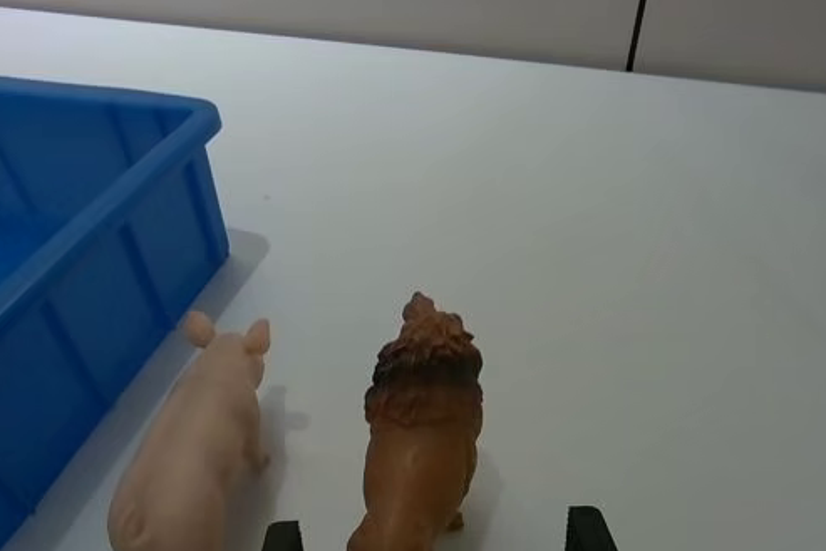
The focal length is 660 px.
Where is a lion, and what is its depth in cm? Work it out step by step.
Location: (419, 448)
Endpoints: (364, 485), (464, 497)
Apparent size = √((464 − 364)² + (497 − 485)²) = 101 px
Actual size ≈ 2.6 cm
Depth = focal length × actual size ÷ apparent size = 660 × 2.6 ÷ 101 = 17.0 cm
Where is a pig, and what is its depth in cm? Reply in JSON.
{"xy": [195, 466], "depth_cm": 18.1}
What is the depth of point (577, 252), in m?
0.32
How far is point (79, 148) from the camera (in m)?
0.31
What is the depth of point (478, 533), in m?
0.22
